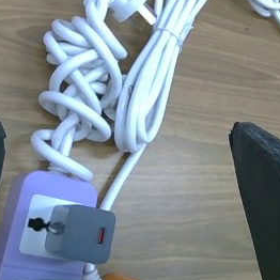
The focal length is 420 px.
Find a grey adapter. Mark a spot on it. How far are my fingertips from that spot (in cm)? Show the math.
Where the fingertips would meet: pixel (117, 130), depth ≈ 14.9 cm
Grey adapter: pixel (80, 231), depth ≈ 22.3 cm
Forward = object depth - fingertip depth = 22.3 - 14.9 = 7.4 cm
Right of the fingertips ≈ -2.3 cm
Down from the fingertips ≈ 6.2 cm
Total distance = sqrt(forward^2 + right^2 + down^2) = sqrt(7.4^2 + (-2.3)^2 + 6.2^2) = 9.9 cm
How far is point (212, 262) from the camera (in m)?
0.327
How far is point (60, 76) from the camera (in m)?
0.268
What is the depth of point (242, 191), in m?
0.144
